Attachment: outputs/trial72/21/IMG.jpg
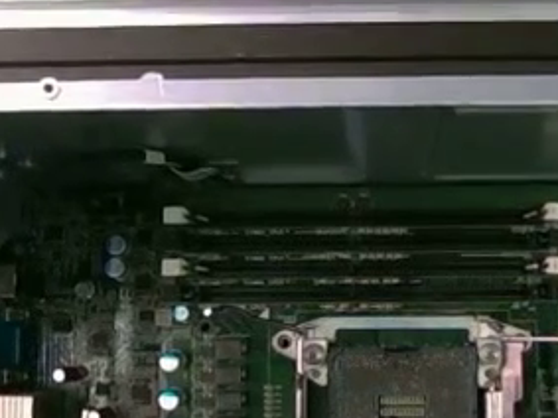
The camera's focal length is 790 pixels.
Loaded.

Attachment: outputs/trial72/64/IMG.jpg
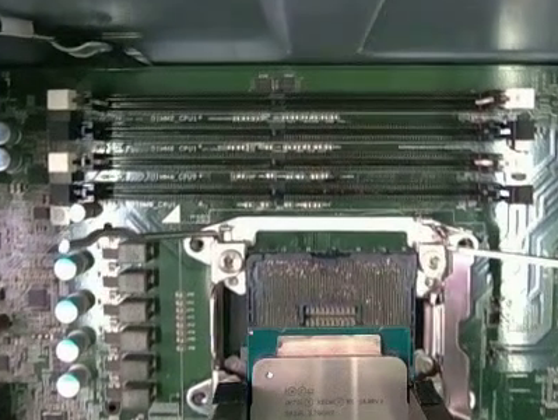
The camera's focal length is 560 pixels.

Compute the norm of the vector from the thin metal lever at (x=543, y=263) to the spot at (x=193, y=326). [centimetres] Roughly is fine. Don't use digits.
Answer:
Twelve centimetres.
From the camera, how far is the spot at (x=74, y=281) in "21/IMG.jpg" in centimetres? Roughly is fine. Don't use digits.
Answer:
Thirty-three centimetres.
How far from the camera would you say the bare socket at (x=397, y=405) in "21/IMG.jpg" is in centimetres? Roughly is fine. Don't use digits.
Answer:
Thirty centimetres.
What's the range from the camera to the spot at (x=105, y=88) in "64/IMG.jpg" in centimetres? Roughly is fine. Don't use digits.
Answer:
Nineteen centimetres.
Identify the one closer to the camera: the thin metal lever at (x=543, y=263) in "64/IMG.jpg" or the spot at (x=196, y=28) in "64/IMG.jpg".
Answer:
The spot at (x=196, y=28) in "64/IMG.jpg".
